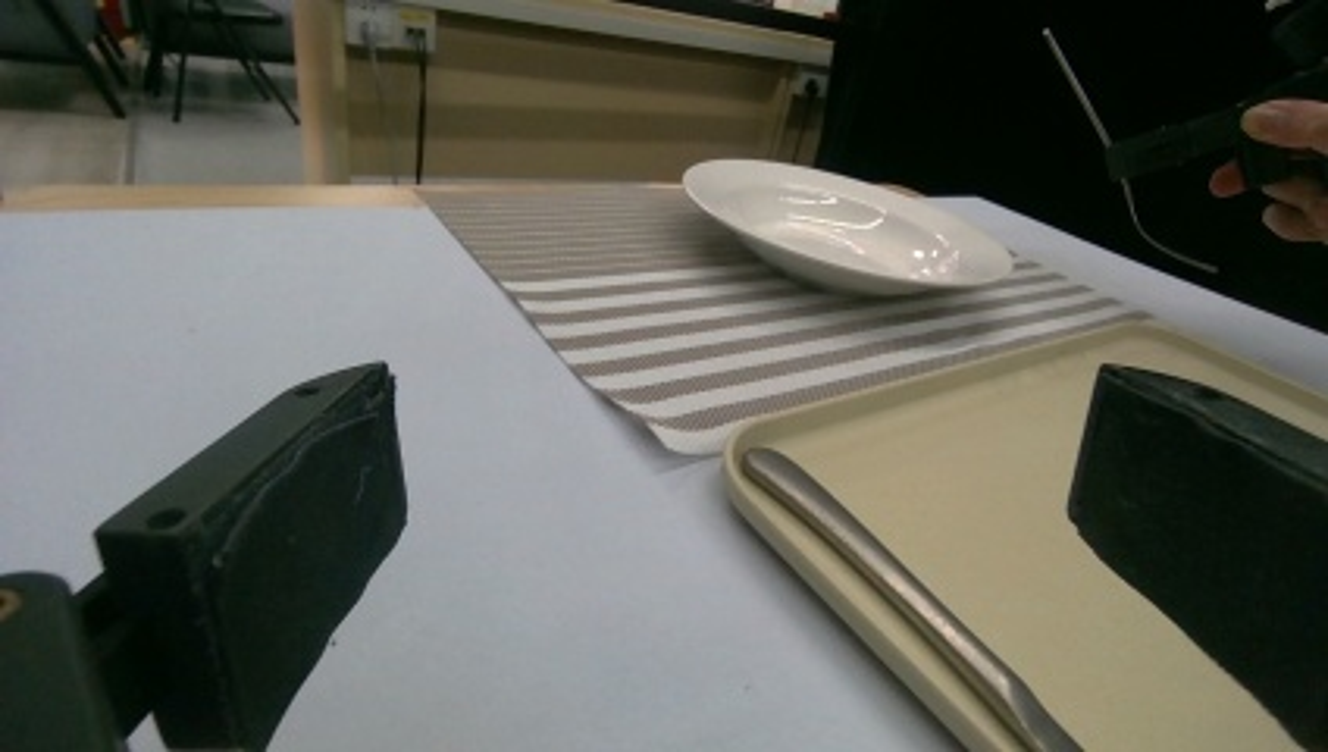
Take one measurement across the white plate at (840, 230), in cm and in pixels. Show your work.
Actual size ≈ 19.3 cm
Edge pixels: (686, 192), (1001, 276)
Apparent size = sqrt((1001 - 686)^2 + (276 - 192)^2) = 326 px
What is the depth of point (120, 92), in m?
2.838
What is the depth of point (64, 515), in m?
0.176
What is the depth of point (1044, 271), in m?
0.544
